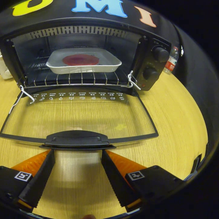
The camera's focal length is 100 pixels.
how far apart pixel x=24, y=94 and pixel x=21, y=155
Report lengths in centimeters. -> 14.9 cm.
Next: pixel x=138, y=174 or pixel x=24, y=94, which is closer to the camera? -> Pixel x=138, y=174.
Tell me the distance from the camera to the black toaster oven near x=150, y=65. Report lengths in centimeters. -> 17.9 cm.
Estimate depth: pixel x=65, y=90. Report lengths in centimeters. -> 19.8 cm.
